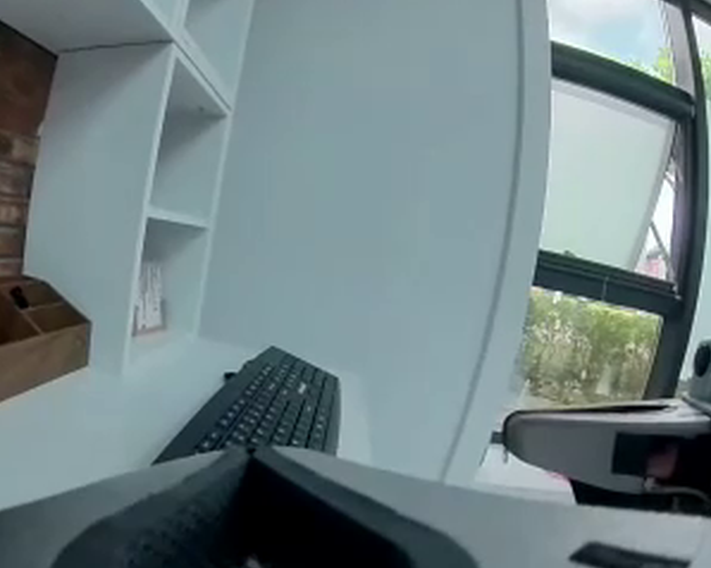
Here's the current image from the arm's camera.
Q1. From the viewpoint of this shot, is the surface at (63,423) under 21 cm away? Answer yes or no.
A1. no

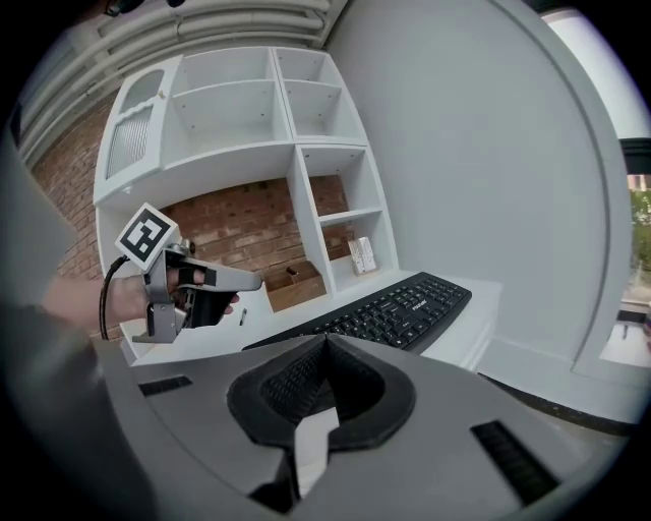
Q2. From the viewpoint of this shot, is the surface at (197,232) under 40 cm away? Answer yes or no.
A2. no

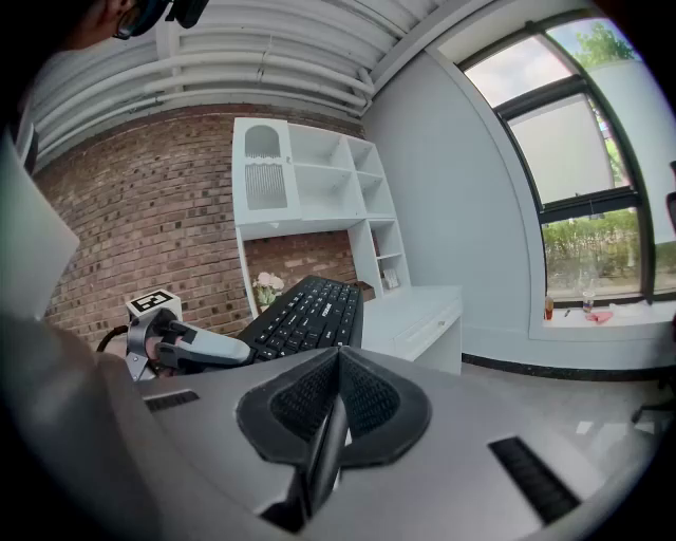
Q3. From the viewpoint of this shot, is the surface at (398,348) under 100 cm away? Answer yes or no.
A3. yes

